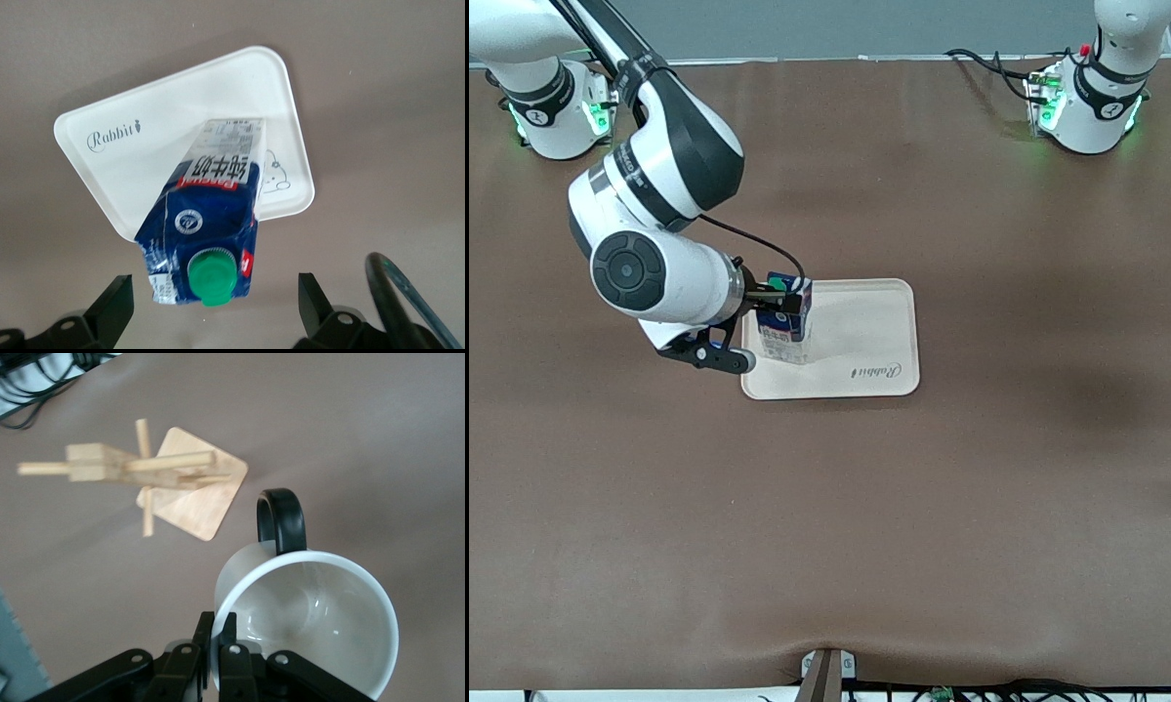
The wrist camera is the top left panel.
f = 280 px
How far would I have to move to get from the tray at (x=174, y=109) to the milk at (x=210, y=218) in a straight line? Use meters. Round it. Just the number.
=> 0.19
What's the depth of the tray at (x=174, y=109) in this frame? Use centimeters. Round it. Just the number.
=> 33
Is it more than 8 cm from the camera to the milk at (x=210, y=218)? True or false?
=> True.
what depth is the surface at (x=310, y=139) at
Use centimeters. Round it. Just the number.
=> 34
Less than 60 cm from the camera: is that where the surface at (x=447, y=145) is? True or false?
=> True.
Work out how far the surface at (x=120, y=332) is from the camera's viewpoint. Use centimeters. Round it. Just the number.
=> 13
